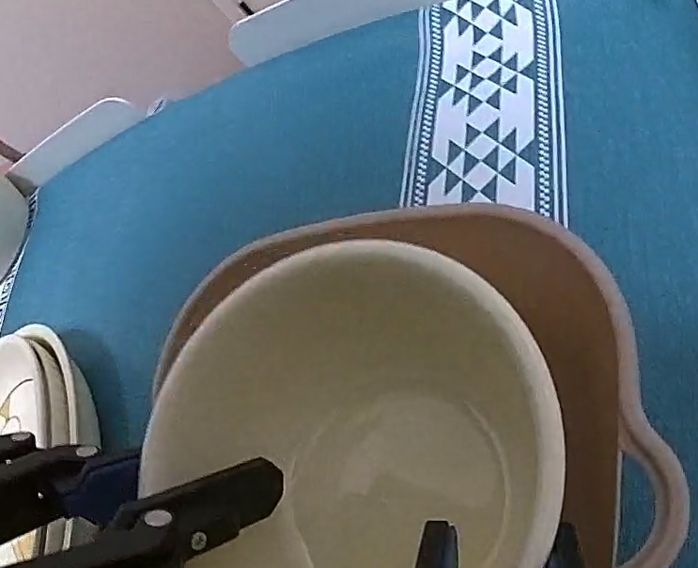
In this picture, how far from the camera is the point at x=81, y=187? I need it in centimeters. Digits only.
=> 43.4
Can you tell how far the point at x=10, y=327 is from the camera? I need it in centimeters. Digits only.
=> 43.1
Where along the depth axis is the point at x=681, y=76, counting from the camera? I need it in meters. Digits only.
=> 0.197
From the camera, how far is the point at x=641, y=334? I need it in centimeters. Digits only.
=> 16.9
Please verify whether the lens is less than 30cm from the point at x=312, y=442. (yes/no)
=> Yes.
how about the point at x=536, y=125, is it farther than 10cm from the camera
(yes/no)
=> Yes.
